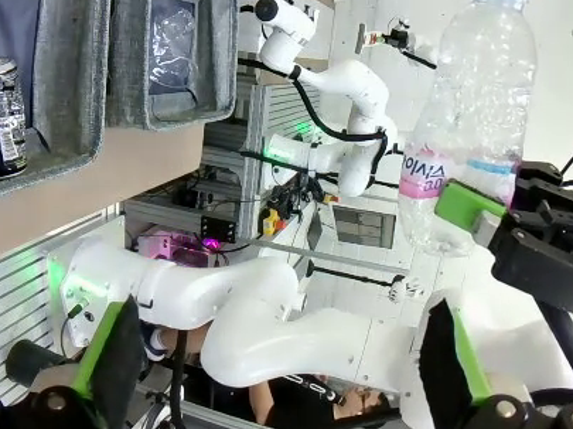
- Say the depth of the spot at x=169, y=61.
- The spot at x=169, y=61 sits about 77 centimeters away.
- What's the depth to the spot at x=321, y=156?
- I'd say 197 centimeters.
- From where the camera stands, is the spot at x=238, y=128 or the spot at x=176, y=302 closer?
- Should be the spot at x=176, y=302.
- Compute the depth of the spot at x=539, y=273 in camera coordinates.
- Somewhere near 24 centimeters.
